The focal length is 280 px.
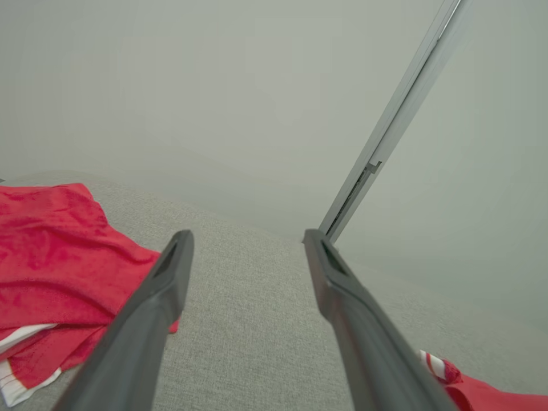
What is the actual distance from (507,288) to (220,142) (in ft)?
3.137

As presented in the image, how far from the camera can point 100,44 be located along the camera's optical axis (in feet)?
1.987

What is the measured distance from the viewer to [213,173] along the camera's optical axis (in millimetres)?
731

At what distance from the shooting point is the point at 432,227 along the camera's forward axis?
79.7 cm

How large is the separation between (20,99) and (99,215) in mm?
707

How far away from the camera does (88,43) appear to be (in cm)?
60.4

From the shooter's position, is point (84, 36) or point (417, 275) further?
point (417, 275)

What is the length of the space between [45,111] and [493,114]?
1082 millimetres

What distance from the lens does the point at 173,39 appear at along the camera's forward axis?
609 millimetres

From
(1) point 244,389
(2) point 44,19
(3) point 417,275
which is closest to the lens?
(1) point 244,389

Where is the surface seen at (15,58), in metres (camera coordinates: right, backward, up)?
(-0.605, -0.607, 0.348)

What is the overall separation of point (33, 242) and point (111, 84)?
590 mm

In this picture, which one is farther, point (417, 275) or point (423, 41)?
point (417, 275)

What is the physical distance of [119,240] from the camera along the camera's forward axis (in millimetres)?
219

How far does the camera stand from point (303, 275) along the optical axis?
1.198 feet

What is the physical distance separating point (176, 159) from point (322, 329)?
57.8 centimetres

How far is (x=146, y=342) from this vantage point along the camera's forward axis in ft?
0.206

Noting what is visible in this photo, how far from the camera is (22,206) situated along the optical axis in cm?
20.2

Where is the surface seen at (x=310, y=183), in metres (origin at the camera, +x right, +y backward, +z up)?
(0.095, -0.747, 0.057)

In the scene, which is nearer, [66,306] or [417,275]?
[66,306]

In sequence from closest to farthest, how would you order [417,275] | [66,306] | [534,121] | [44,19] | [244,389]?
[66,306]
[244,389]
[44,19]
[534,121]
[417,275]

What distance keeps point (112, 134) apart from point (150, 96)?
0.472 feet

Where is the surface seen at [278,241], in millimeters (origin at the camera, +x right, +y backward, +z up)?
(7, -440, -57)
